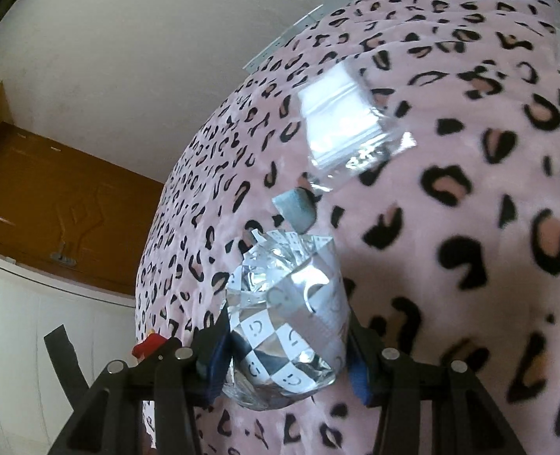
Q: is the spot at column 319, row 289 closer than 50 mm to the camera
Yes or no?
A: No.
Q: Along the viewing direction, how far away is the spot at column 287, row 408 in millimeters?
A: Approximately 156 mm.
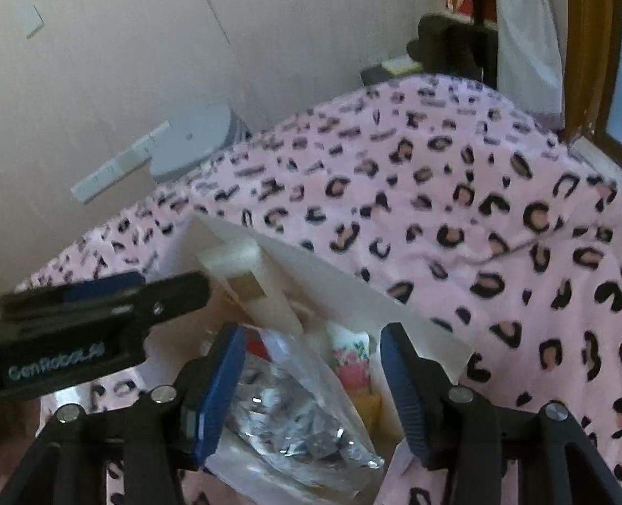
Q: is the spot at column 192, row 141 closer than 2000 mm to the camera
Yes or no?
A: Yes.
Q: Along the viewing direction, how far away is the spot at column 254, row 296 in millimeters?
A: Approximately 237 mm.
